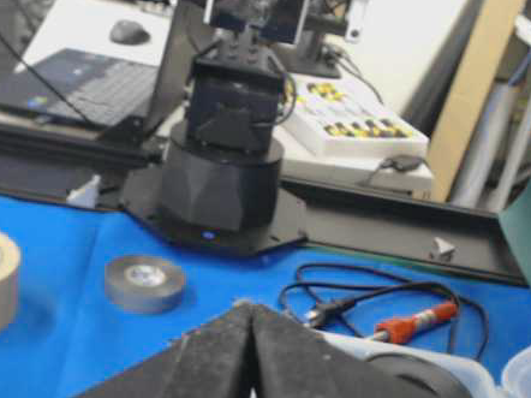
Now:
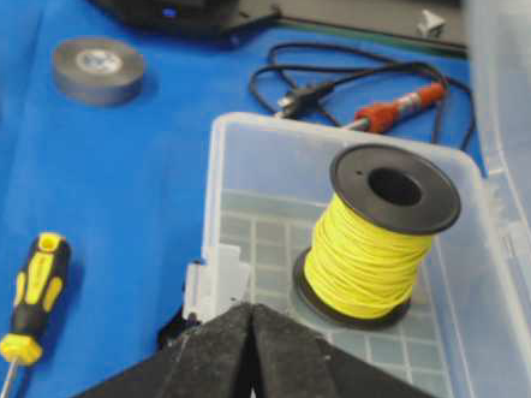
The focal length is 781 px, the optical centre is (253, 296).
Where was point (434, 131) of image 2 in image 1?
[449, 343]
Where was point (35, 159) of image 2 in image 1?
[84, 359]
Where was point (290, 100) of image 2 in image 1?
[316, 313]
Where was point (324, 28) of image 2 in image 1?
[346, 251]
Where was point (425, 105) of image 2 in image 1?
[440, 320]
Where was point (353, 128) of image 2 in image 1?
[375, 339]
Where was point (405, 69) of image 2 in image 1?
[421, 288]
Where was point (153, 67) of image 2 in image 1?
[192, 282]
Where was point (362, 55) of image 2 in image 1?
[380, 275]
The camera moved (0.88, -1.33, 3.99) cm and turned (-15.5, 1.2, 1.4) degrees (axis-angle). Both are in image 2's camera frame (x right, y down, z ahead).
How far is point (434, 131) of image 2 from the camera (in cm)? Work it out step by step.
In image 1: (449, 343)
Lens distortion: small
Without the rotation = (449, 343) rotated by (15.5, -1.2, -1.4) degrees = (434, 125)
Disparity in y = 125 - 131 = -6 px, too small to triangulate
Depth ≈ 64.5 cm
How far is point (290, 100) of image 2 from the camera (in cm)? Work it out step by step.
In image 1: (316, 313)
Lens distortion: small
Without the rotation = (316, 313) rotated by (15.5, -1.2, -1.4) degrees = (299, 96)
Disparity in x = 299 - 290 = 9 px, too small to triangulate
Depth ≈ 61.4 cm
